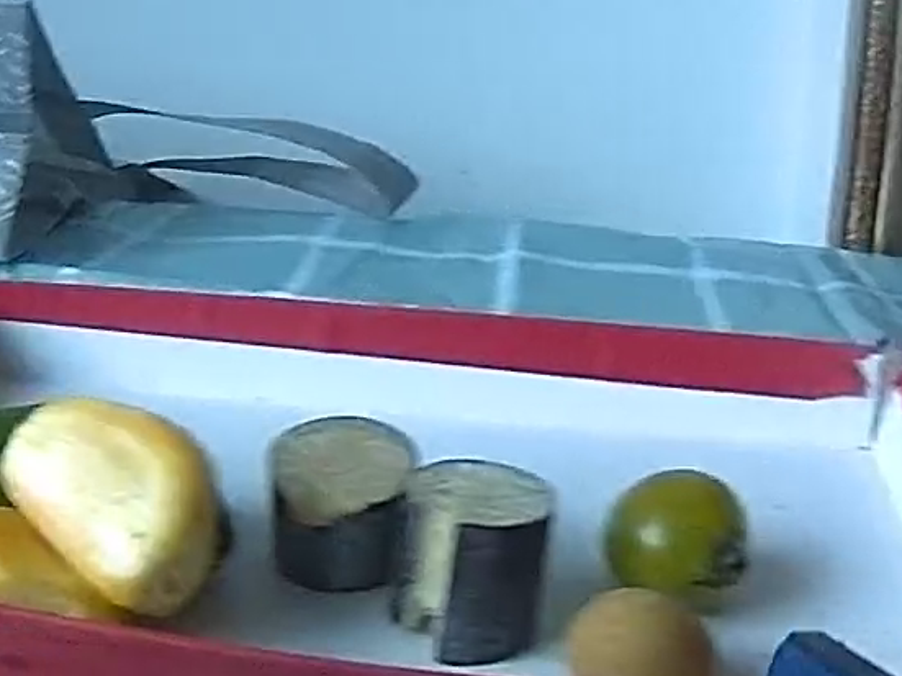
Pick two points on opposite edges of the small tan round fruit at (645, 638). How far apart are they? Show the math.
Real span ~ 2.9 cm
Opposite edges: (568, 635), (711, 641)
Apparent span = sqrt((711 - 568)**2 + (641 - 635)**2) = 143 px
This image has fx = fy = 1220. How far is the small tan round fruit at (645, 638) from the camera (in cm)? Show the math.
Depth = focal length * real span / apparent span = 1220 * 2.9 / 143 = 24.7 cm
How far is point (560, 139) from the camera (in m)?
0.78
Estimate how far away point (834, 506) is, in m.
0.33
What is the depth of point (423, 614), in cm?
26.7
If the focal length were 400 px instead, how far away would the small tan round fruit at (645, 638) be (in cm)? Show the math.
Depth = focal length * real span / apparent span = 400 * 2.9 / 143 = 8.1 cm
